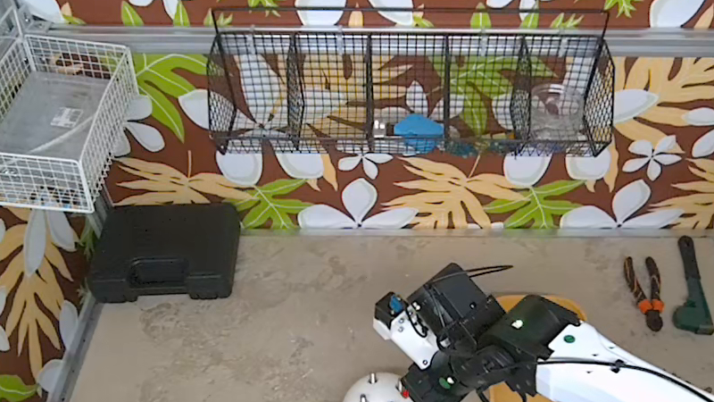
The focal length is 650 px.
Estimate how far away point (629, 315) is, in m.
1.116
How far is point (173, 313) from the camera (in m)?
1.112
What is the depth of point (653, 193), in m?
1.189
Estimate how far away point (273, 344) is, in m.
1.077
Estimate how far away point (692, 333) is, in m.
1.087
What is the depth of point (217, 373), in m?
1.040
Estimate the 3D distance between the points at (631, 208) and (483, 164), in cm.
30.7
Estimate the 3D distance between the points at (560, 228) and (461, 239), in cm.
20.2
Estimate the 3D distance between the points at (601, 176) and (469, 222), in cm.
25.3
